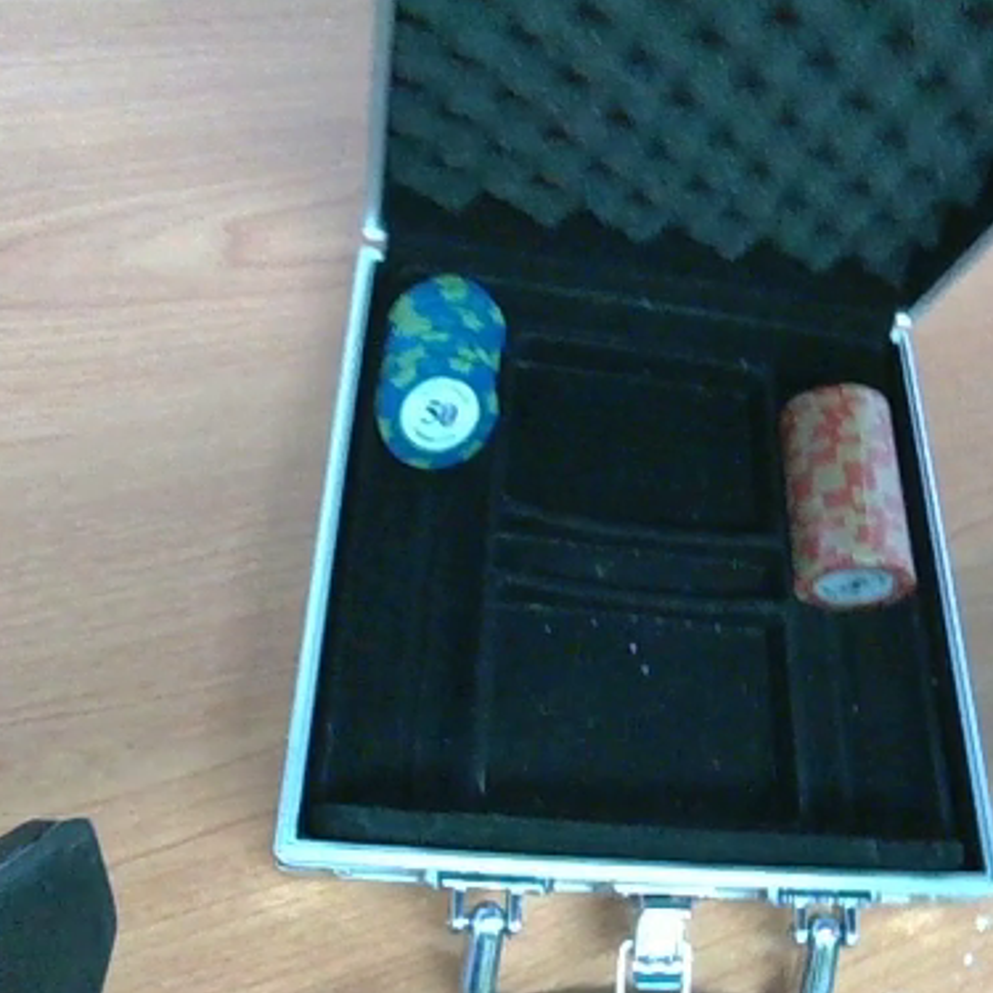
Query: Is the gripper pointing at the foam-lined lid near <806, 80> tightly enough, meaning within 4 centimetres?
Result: no
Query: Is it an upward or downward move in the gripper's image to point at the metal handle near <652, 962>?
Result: down
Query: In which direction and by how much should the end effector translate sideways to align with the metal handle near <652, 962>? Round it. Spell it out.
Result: right two centimetres
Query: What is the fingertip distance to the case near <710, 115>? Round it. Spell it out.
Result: twenty-seven centimetres
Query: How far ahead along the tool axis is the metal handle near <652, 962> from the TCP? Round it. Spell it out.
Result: thirteen centimetres
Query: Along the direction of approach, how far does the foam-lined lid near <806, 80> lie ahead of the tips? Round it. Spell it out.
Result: twenty-five centimetres
